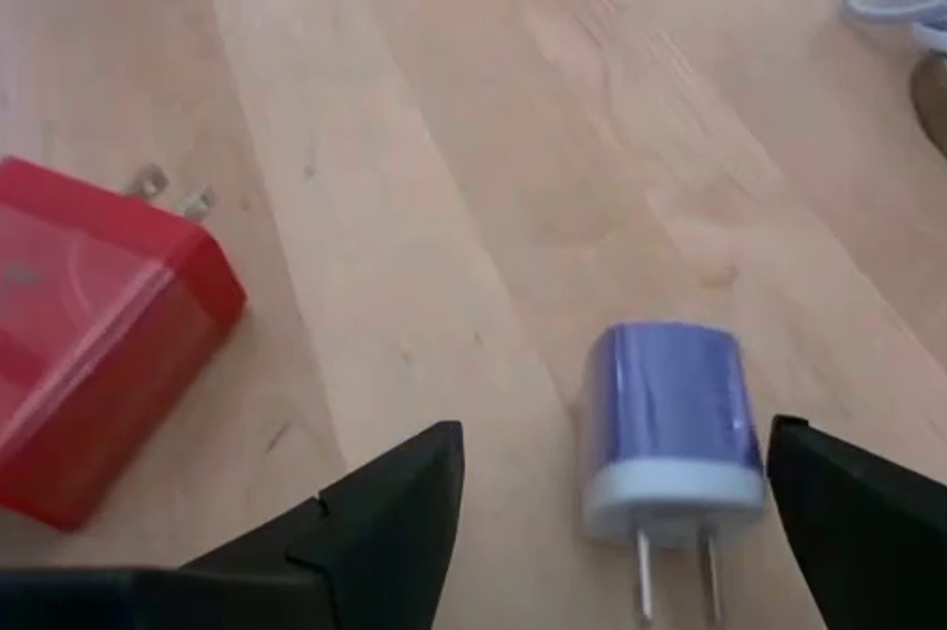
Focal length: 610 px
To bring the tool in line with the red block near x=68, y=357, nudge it left.
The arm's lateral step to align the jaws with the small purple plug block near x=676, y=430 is 1.0 cm to the right.
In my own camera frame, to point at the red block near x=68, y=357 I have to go up.
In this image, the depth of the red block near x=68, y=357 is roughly 9.8 cm.
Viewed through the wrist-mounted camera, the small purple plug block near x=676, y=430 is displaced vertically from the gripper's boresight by 0.6 cm up.
